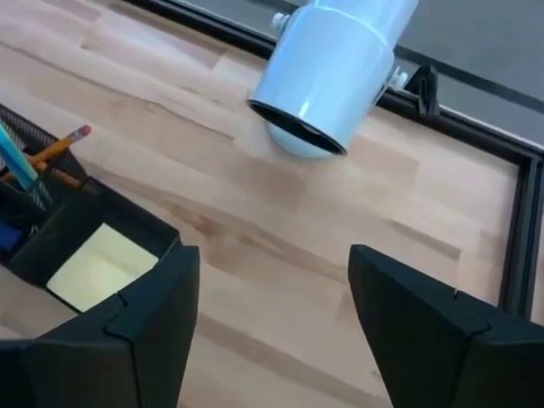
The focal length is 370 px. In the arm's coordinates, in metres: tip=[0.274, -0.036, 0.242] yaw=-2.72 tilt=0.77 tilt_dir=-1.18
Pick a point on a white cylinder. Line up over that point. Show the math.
White cylinder: at (332, 68)
Going straight down, the gripper lands at: (250, 330)
Error right in the picture ≈ 0.062 m
Error up in the picture ≈ 0.195 m
Picture right, in the arm's axes = (cos(yaw), sin(yaw)) = (cos(-2.72), sin(-2.72)) = (-0.912, -0.409)
Picture up, in the arm's axes = (-sin(yaw), cos(yaw)) = (0.409, -0.912)
Move = error right × picture right + error up × picture up = 0.062 × (-0.912, -0.409) + 0.195 × (0.409, -0.912) = (0.023, -0.203) m
Target = tip + move = (0.274, -0.036) + (0.023, -0.203) = (0.297, -0.239) m
Distance to move = √(0.023² + (-0.203)²) = 0.204 m
Lined up before moving (within 0.02 m)? 0.204 ≥ 0.02, so no
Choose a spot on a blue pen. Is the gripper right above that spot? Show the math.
Blue pen: at (0, 143)
Going straight down, the gripper lands at: (250, 330)
Error right in the picture ≈ -0.207 m
Error up in the picture ≈ 0.135 m
Picture right, in the arm's axes = (cos(yaw), sin(yaw)) = (cos(-2.72), sin(-2.72)) = (-0.912, -0.409)
Picture up, in the arm's axes = (-sin(yaw), cos(yaw)) = (0.409, -0.912)
Move = error right × picture right + error up × picture up = -0.207 × (-0.912, -0.409) + 0.135 × (0.409, -0.912) = (0.244, -0.038) m
Target = tip + move = (0.274, -0.036) + (0.244, -0.038) = (0.518, -0.074) m
Distance to move = √(0.244² + (-0.038)²) = 0.247 m
Lined up (within 0.02 m)? 0.247 ≥ 0.02, so no
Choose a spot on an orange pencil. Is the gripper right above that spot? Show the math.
Orange pencil: at (58, 147)
Going straight down, the gripper lands at: (250, 330)
Error right in the picture ≈ -0.166 m
Error up in the picture ≈ 0.138 m
Picture right, in the arm's axes = (cos(yaw), sin(yaw)) = (cos(-2.72), sin(-2.72)) = (-0.912, -0.409)
Picture up, in the arm's axes = (-sin(yaw), cos(yaw)) = (0.409, -0.912)
Move = error right × picture right + error up × picture up = -0.166 × (-0.912, -0.409) + 0.138 × (0.409, -0.912) = (0.208, -0.058) m
Target = tip + move = (0.274, -0.036) + (0.208, -0.058) = (0.482, -0.094) m
Distance to move = √(0.208² + (-0.058)²) = 0.216 m
Lined up (within 0.02 m)? 0.216 ≥ 0.02, so no
